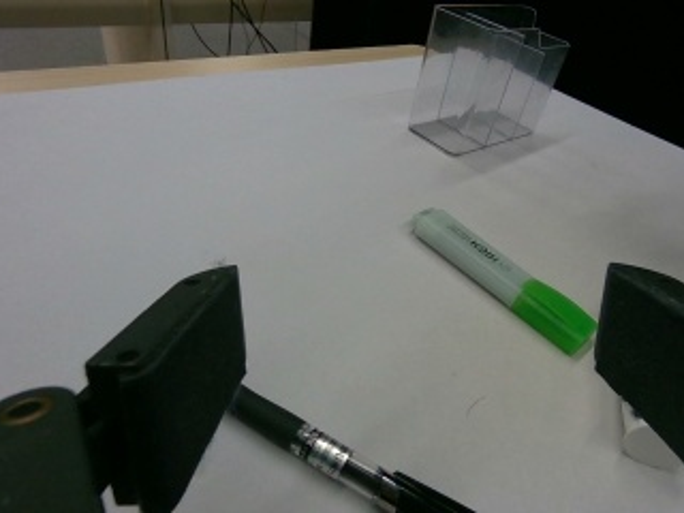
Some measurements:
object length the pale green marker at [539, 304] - 0.118 m.
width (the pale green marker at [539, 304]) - 0.021 m.
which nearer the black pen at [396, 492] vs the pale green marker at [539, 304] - The black pen.
